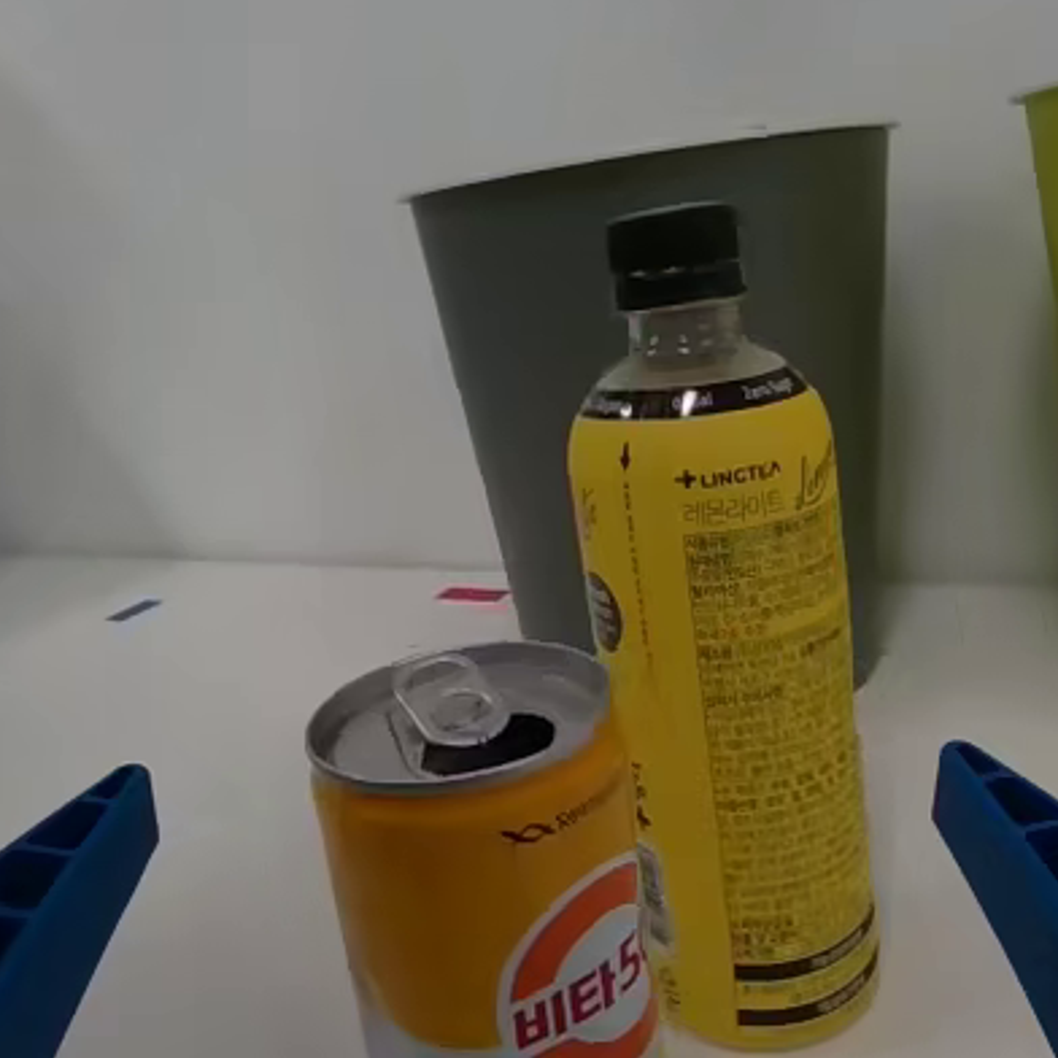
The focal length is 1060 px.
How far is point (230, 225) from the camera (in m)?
0.710
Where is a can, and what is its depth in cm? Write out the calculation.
Location: (511, 959)
Endpoints: (362, 1029), (646, 979)
Span in the image = √((646 - 362)² + (1029 - 979)²) = 288 px
Physical span ≈ 4.7 cm
Distance from the camera = focal length × physical span / span in the image = 1060 × 4.7 / 288 = 17.3 cm
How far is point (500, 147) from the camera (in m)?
0.597
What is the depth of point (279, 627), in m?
0.638
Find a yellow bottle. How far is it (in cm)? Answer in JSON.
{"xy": [721, 678], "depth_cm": 23.7}
